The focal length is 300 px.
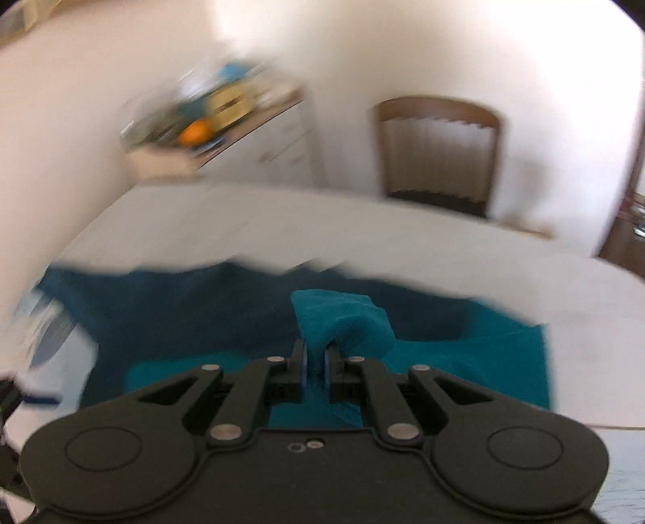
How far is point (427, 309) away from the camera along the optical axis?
313 mm

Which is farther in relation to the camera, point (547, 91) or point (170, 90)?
point (170, 90)

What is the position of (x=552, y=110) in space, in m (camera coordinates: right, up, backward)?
(0.753, 0.546, -0.646)

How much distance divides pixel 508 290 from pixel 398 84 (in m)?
0.86

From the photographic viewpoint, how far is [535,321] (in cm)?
28.2

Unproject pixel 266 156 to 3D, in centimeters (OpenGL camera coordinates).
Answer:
(-18.0, 39.7, -91.9)

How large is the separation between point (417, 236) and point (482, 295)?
128 millimetres

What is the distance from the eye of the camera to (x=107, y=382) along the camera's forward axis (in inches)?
11.84

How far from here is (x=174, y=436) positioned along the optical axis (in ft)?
0.17

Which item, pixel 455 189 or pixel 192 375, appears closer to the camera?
pixel 192 375

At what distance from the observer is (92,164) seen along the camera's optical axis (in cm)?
66.4

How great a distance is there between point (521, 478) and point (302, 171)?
1.21 meters

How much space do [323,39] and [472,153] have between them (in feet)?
2.15

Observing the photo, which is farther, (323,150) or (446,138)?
(323,150)

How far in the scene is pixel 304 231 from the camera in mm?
447

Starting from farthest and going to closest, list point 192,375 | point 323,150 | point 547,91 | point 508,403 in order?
point 323,150, point 547,91, point 192,375, point 508,403

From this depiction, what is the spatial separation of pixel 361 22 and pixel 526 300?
3.175ft

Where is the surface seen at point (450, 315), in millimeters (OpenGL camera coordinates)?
(137, -39, -300)

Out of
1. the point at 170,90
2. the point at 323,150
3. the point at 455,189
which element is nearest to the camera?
the point at 170,90

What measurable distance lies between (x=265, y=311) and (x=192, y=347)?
9.7cm

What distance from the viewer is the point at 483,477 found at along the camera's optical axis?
0.04m

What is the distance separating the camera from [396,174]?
1.05m

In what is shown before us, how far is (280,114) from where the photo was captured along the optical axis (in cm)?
91.3
